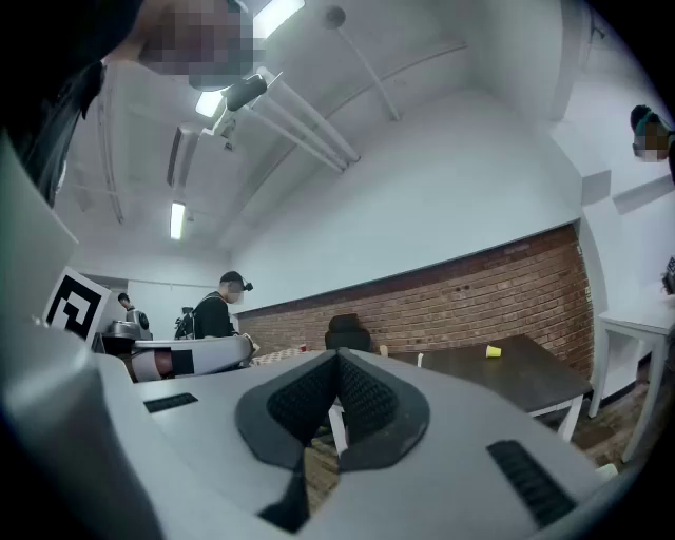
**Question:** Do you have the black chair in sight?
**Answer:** Yes

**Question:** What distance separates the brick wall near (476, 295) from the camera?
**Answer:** The depth is 0.91 meters.

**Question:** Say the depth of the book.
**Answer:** This image doesn't seem to have a book in it.

